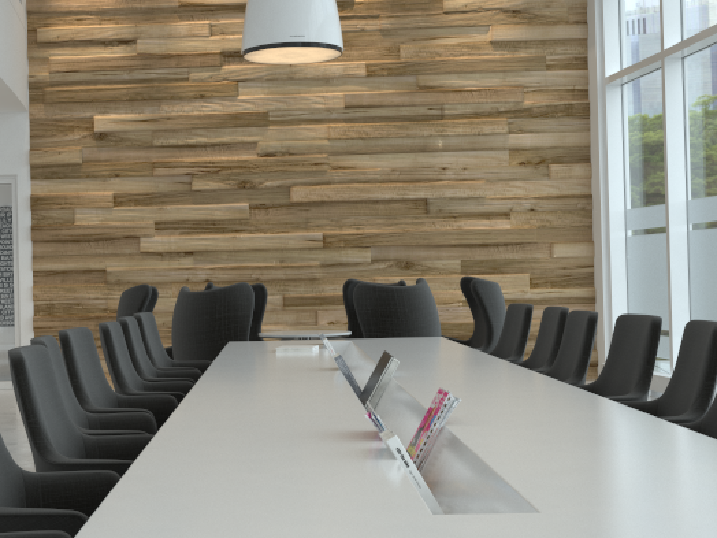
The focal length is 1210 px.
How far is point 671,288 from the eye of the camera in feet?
37.9

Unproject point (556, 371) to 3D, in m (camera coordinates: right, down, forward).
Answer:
(1.06, 0.55, 6.68)

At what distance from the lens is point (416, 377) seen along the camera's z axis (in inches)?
210

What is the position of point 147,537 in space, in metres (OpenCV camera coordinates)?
(-0.37, 0.47, 2.11)

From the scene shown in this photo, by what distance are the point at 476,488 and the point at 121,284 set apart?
1075 cm

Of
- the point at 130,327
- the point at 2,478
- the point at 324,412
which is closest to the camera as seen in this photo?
the point at 2,478

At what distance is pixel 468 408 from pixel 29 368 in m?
1.45

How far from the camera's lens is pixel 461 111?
13.3 m

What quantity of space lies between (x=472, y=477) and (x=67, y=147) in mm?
11015

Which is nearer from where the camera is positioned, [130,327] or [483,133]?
[130,327]

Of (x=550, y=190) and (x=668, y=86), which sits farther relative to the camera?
(x=550, y=190)

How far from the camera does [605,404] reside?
4.13 metres

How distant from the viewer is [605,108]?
1309cm

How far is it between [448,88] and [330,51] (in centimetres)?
327

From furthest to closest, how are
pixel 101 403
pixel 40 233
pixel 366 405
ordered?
pixel 40 233, pixel 101 403, pixel 366 405

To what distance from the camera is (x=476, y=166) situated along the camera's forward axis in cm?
1335

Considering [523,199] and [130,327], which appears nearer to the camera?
[130,327]

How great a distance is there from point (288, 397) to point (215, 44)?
30.6 feet

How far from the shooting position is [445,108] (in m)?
13.3

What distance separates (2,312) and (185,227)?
2.29 m

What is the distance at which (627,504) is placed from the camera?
238 centimetres

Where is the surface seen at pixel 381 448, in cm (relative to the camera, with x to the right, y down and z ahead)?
(6, 46, 317)

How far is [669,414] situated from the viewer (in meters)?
5.14
